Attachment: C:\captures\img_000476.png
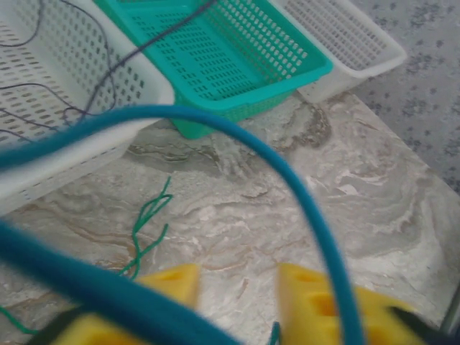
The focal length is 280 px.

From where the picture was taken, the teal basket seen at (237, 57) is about 51.2 centimeters away.
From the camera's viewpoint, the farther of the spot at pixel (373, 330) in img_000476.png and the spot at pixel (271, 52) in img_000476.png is the spot at pixel (271, 52) in img_000476.png.
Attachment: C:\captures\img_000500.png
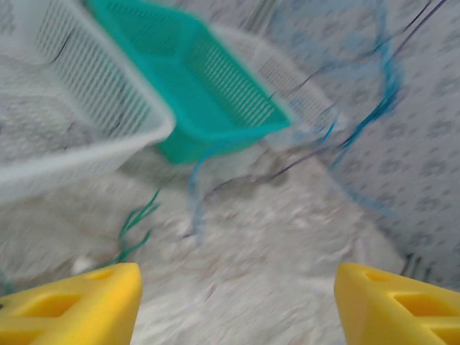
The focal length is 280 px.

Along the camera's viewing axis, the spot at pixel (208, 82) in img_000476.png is 45.2 centimeters out.
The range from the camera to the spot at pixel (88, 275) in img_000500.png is 8.0 centimeters.
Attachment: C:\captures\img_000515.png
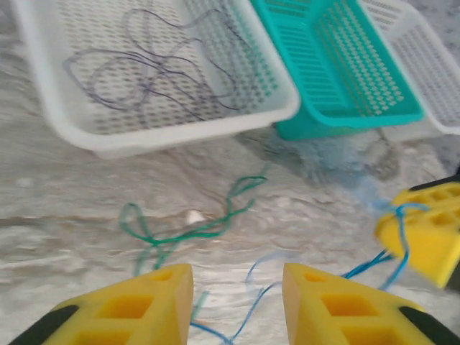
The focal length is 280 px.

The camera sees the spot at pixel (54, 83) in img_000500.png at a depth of 41.7 centimeters.
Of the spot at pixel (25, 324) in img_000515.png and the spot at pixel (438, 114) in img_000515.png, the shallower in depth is the spot at pixel (25, 324) in img_000515.png.
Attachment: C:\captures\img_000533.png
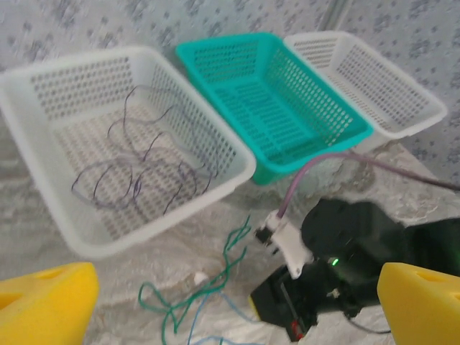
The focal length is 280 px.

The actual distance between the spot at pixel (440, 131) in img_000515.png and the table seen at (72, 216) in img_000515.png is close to 54.3 centimeters.
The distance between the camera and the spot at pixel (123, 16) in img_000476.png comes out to 30.6 centimeters.
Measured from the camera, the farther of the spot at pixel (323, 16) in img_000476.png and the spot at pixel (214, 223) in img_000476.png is the spot at pixel (323, 16) in img_000476.png.
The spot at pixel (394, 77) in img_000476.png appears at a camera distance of 59.6 centimeters.
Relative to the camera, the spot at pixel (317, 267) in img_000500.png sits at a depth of 46.8 centimeters.
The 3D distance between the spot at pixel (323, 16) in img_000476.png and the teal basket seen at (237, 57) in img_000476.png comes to 27.2 centimeters.
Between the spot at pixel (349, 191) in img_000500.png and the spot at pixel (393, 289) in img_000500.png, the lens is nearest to the spot at pixel (393, 289) in img_000500.png.
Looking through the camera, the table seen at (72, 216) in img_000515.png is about 28.6 centimeters away.
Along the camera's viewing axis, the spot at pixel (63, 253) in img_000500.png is 28.7 centimeters out.
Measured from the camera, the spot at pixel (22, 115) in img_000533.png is 41.0 centimeters away.
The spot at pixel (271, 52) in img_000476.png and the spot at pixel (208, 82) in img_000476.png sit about 11.9 centimeters from each other.
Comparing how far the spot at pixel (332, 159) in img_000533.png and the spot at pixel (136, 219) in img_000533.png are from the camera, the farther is the spot at pixel (332, 159) in img_000533.png.
